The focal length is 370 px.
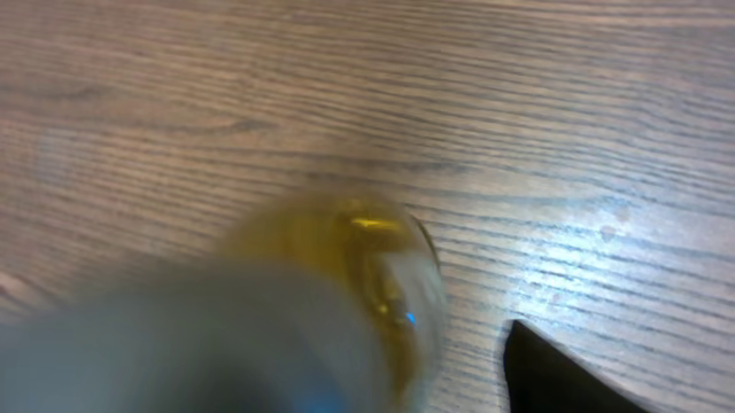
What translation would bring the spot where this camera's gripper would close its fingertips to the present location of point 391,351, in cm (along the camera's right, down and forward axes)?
(1.2, 3.5, 8.2)

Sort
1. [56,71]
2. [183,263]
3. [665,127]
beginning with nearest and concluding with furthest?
[665,127] → [183,263] → [56,71]

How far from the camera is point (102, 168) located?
8.63 inches

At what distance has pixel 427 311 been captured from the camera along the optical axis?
0.579ft

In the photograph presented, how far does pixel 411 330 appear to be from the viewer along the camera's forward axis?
0.579 ft

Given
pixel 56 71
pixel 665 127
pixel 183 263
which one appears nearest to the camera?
pixel 665 127

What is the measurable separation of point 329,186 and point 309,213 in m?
0.02

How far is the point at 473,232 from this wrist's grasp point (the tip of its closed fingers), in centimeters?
9.9

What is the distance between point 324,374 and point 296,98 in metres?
0.14

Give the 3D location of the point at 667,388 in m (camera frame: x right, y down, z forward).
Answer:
(0.127, 0.077, 0.157)

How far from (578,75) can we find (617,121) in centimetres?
2.8

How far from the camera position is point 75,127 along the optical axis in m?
0.23

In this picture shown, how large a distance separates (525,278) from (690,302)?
0.07m

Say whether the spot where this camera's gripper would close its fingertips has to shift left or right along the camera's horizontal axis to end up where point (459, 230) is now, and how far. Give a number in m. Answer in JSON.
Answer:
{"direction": "right", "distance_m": 0.045}

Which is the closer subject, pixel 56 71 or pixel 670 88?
pixel 670 88

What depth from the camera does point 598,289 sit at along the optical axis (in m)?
0.17

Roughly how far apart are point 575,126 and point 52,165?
11.62 inches

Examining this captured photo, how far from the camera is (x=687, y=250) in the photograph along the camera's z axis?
0.16m

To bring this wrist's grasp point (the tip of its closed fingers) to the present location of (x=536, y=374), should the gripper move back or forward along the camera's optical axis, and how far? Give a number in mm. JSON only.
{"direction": "back", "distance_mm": 29}

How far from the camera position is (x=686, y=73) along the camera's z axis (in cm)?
16.7

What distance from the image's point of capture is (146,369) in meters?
0.20

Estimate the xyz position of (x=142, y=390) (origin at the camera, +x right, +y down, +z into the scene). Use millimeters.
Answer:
(-123, 100, 202)

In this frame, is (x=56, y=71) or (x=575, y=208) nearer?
(x=575, y=208)

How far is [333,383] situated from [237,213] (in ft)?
0.33

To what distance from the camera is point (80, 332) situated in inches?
8.24

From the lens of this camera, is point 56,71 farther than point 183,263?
Yes

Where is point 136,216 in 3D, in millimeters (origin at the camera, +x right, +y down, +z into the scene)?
(-133, 5, 212)
